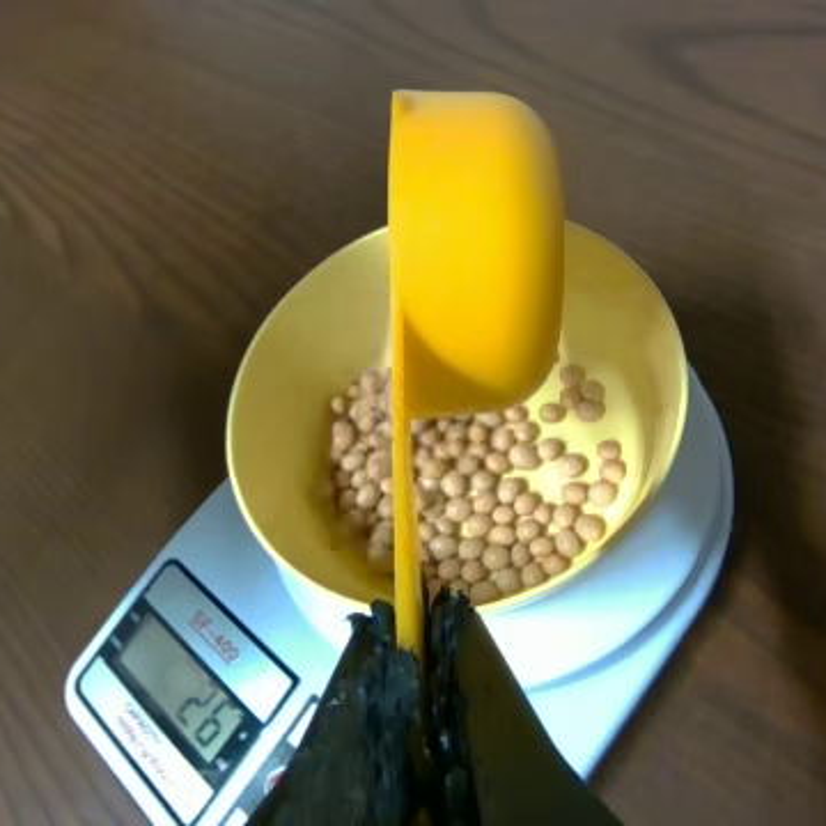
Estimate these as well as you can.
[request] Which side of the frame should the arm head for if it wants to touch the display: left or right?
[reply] left
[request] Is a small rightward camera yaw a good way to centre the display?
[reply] no
